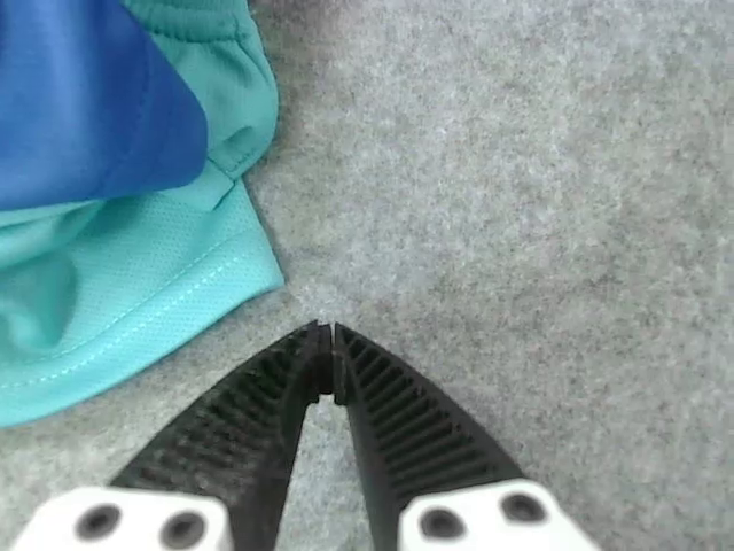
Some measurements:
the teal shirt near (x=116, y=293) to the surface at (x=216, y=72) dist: 8 cm.
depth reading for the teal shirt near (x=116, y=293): 16 cm.
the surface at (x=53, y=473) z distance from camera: 17 cm.
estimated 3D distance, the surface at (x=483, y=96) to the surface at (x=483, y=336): 8 cm.
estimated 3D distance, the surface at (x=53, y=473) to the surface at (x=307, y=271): 11 cm.
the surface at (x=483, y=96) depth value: 17 cm.
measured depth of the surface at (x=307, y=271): 17 cm.
